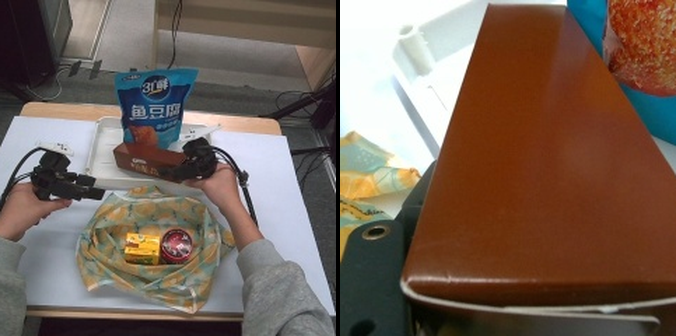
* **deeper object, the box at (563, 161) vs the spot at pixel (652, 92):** the spot at pixel (652, 92)
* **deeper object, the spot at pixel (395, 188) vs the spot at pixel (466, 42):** the spot at pixel (466, 42)
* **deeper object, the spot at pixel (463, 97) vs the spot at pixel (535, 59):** the spot at pixel (535, 59)
